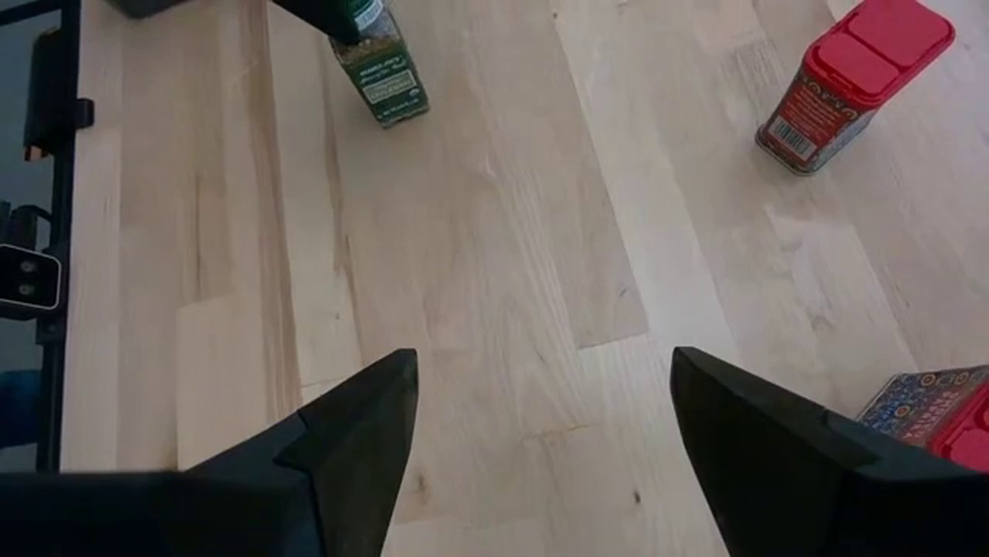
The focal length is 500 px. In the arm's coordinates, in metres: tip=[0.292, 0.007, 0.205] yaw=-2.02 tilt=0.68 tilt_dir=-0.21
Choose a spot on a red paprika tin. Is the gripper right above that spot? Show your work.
Red paprika tin: at (881, 45)
Going straight down, the gripper lands at: (575, 408)
Gap right in the image ≈ 0.167 m
Gap up in the image ≈ 0.178 m
Image right, in the arm's axes = (cos(yaw), sin(yaw)) = (cos(-2.02), sin(-2.02)) = (-0.434, -0.901)
Image up, in the arm's axes = (-sin(yaw), cos(yaw)) = (0.901, -0.434)
Move = gap right × image right + gap up × image up = 0.167 × (-0.434, -0.901) + 0.178 × (0.901, -0.434) = (0.088, -0.228) m
Goal = tip + move = (0.292, 0.007) + (0.088, -0.228) = (0.380, -0.221) m
Distance to move = √(0.088² + (-0.228)²) = 0.244 m
Lined up (within 0.02 m)? 0.244 ≥ 0.02, so no
